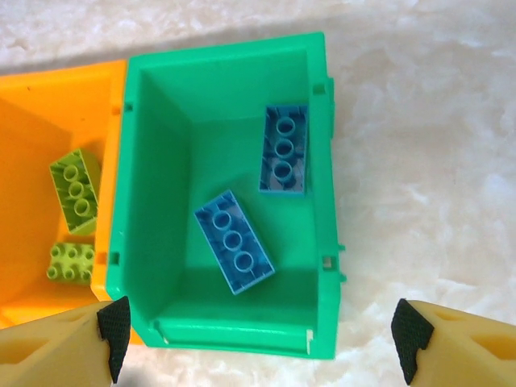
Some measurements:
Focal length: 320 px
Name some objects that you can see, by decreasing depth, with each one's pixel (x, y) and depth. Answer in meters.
1. green plastic bin: [193, 120]; 0.260 m
2. orange plastic bin: [44, 116]; 0.253 m
3. lime green toy brick: [76, 176]; 0.253 m
4. lime green toy brick: [70, 263]; 0.252 m
5. blue toy brick: [284, 158]; 0.217 m
6. blue toy brick: [240, 256]; 0.214 m

